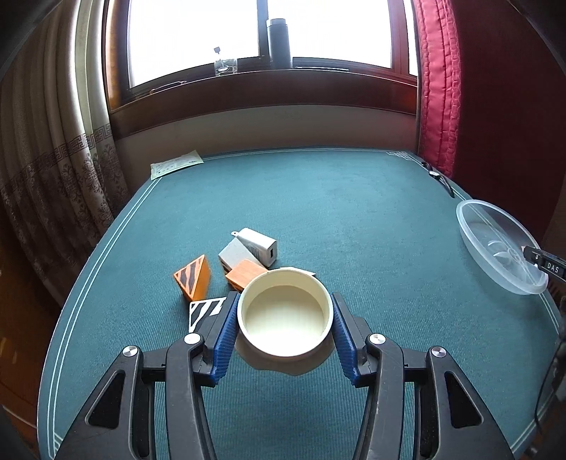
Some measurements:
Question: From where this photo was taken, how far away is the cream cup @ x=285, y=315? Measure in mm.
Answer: 111 millimeters

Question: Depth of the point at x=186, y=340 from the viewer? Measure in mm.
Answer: 73 millimeters

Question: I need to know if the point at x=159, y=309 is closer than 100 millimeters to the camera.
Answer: no

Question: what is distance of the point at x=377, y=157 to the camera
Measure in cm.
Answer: 51.4 centimeters

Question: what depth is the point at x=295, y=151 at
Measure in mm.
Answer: 541 millimeters

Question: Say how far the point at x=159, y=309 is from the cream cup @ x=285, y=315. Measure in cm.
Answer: 16.3 centimeters

